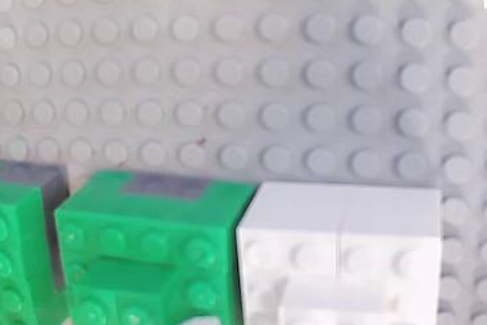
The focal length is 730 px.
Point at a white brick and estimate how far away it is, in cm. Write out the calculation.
Pixel: (340, 271)
Opposite edges: (240, 285), (438, 295)
Size in pixels = sqrt((438 - 240)**2 + (295 - 285)**2) = 198 px
Real size ~ 3.3 cm
Distance = focal length * real size / size in pixels = 730 * 3.3 / 198 = 12.2 cm
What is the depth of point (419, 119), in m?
0.12
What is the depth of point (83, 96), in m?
0.13
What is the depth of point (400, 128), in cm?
12.6
